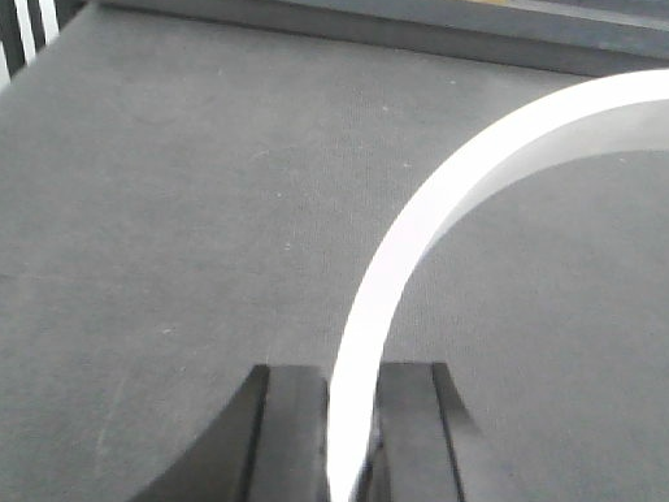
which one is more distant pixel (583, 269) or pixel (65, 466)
pixel (583, 269)
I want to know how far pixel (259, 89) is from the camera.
approx. 0.740 meters
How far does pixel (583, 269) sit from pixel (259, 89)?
approx. 0.407 meters
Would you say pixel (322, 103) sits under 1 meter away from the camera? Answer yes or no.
yes
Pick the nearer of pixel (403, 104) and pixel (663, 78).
pixel (663, 78)
